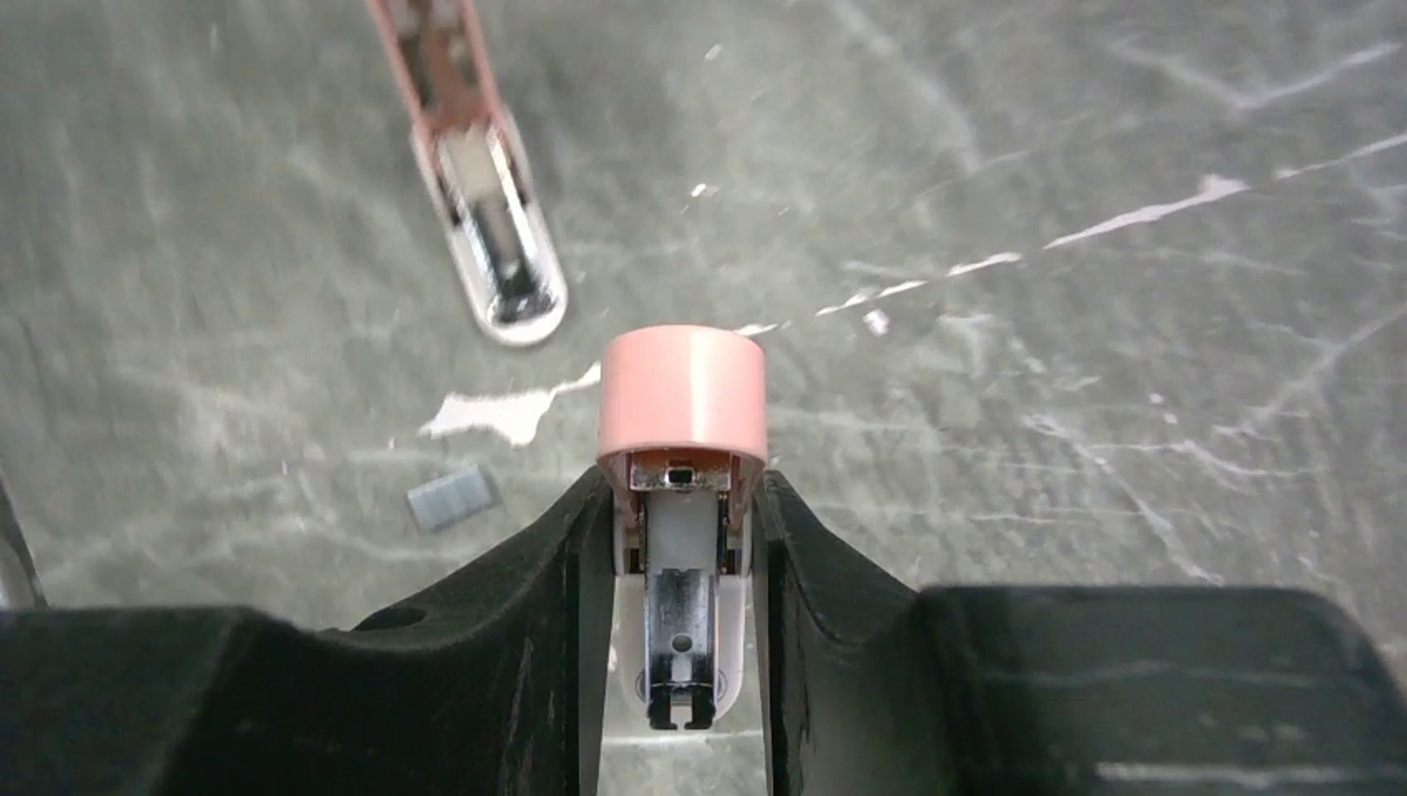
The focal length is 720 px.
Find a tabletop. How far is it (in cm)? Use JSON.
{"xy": [1080, 413], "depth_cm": 27.0}
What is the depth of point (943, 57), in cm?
26.0
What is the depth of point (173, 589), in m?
0.196
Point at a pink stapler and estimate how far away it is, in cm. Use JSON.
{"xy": [682, 388], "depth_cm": 12.2}
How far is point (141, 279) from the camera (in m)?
0.197
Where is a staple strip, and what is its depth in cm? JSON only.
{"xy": [453, 498], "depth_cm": 21.5}
